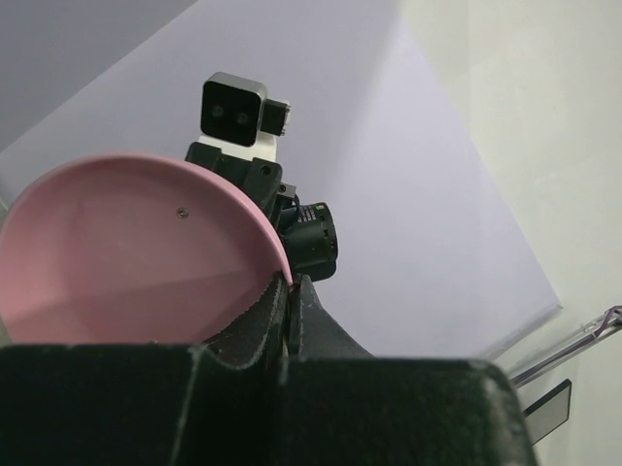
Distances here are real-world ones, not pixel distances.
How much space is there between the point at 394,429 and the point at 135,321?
16.2cm

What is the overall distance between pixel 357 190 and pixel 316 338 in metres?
0.739

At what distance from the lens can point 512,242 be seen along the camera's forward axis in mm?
829

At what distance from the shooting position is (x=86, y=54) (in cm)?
68.4

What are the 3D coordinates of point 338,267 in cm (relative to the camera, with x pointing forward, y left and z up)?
(84.0, -6.4, -7.1)

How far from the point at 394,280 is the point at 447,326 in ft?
0.546

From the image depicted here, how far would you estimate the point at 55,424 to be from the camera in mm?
30

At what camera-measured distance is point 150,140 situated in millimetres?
785

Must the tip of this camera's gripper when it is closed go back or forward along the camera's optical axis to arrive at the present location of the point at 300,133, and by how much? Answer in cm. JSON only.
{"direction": "forward", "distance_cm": 63.7}

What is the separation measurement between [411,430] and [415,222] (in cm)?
82.3

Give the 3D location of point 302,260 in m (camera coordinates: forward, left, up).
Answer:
(0.336, 0.006, -0.022)

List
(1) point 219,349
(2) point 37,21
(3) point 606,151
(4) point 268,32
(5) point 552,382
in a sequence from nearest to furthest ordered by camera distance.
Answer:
(1) point 219,349 < (2) point 37,21 < (4) point 268,32 < (3) point 606,151 < (5) point 552,382

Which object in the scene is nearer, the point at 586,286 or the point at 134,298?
the point at 134,298

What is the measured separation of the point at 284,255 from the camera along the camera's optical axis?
0.476ft

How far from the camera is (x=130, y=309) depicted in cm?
16.4

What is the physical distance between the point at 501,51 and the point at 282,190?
765 mm

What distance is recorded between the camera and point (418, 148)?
0.796 meters

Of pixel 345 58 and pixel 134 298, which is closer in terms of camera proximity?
pixel 134 298

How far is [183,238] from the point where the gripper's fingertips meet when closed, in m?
0.048

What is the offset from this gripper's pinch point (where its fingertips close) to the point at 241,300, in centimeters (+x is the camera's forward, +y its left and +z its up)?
(1.0, 2.3, -0.9)

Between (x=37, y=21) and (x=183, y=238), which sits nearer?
(x=183, y=238)

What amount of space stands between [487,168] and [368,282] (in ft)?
1.163

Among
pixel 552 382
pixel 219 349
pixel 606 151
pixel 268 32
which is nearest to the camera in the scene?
pixel 219 349

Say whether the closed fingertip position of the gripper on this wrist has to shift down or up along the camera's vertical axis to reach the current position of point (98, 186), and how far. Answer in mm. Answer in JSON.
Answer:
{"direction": "up", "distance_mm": 36}

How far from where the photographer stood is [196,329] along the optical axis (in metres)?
0.164

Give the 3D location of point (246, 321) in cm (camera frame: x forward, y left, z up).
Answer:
(9.4, 1.6, -2.1)

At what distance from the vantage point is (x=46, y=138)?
0.784m
